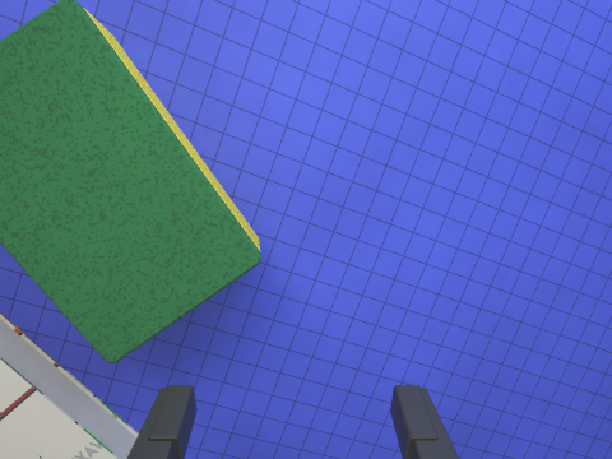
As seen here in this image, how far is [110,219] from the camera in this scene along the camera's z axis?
13.4cm

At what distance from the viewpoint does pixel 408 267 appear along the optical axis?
191 millimetres

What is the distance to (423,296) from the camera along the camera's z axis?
19.5 centimetres

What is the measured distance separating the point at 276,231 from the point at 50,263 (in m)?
0.088

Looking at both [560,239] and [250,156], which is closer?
[250,156]

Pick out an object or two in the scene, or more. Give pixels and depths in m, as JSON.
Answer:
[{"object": "sponge", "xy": [83, 179], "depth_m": 0.130}]

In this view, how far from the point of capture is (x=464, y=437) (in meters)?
0.212

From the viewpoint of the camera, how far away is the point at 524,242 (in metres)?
0.198

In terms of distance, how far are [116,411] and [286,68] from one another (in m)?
0.174

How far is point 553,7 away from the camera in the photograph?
0.180m

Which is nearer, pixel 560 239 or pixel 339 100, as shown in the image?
pixel 339 100

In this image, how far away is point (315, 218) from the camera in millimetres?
181

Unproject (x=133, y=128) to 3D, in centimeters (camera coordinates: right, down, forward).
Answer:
(-5.8, -3.4, 13.0)

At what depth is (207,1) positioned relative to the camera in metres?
0.159

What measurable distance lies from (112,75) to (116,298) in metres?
0.076

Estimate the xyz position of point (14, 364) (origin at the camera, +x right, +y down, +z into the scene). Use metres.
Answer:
(-0.118, 0.054, 0.157)

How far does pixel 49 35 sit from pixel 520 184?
0.661ft
